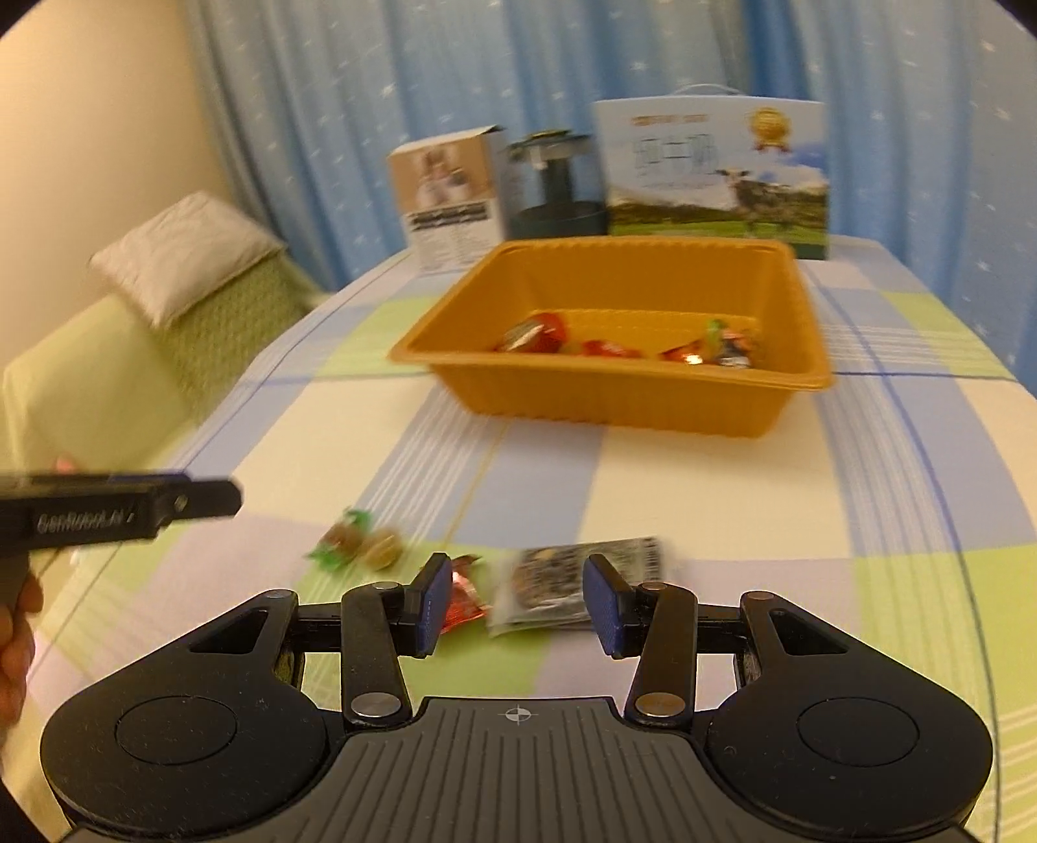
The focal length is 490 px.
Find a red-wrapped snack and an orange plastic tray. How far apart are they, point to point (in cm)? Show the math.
Red-wrapped snack: at (538, 334), depth ≈ 35.4 cm
Orange plastic tray: at (649, 294), depth ≈ 40.7 cm
Offset in the image plane ≈ 11.5 cm
Depth offset = 40.7 − 35.4 = 5.3 cm
Total distance = √(offset in the image plane² + depth offset²) = √(11.5² + 5.3²) = 12.7 cm
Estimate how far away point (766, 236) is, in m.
0.487
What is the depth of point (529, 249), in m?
0.429
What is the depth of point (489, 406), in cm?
33.7
